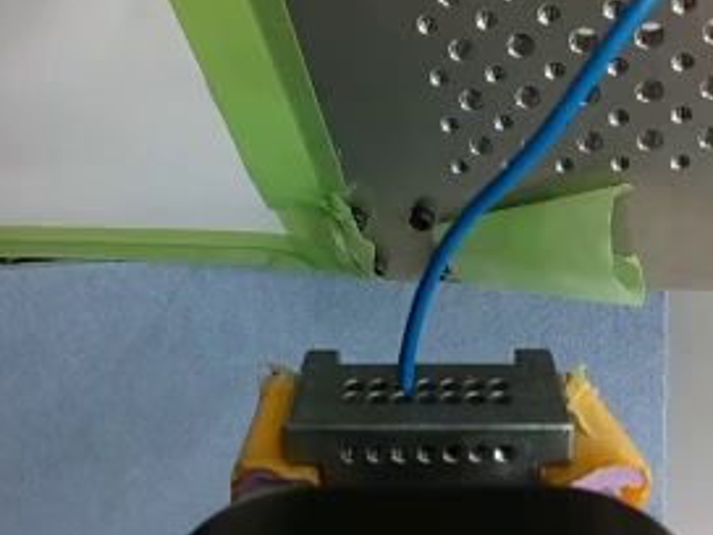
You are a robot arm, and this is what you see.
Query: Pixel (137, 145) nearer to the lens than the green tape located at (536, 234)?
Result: No.
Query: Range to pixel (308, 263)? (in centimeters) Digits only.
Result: 38.8
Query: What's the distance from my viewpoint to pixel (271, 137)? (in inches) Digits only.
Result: 12.9
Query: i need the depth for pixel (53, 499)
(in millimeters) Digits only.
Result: 560
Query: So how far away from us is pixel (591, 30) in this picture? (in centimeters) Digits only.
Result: 25.1
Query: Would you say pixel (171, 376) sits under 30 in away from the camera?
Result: Yes.
